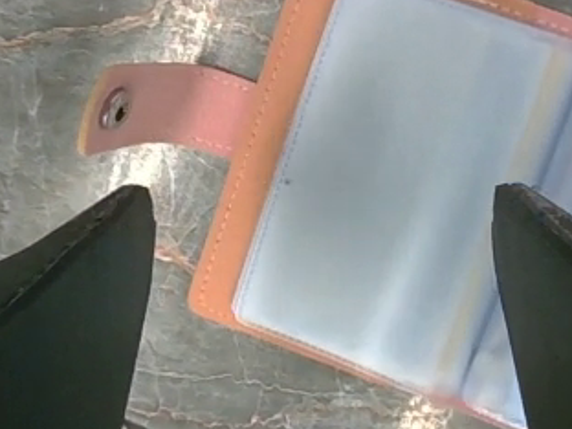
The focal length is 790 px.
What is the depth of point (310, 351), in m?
0.204
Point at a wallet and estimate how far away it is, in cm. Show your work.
Location: (439, 90)
Edges: (423, 392), (554, 11)
Size in the image = √((554 − 423)² + (392 − 11)²) = 403 px
Actual size ≈ 10.1 cm
Depth = focal length × actual size ÷ size in the image = 790 × 10.1 ÷ 403 = 19.8 cm
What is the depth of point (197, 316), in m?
0.212
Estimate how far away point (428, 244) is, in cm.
19.6
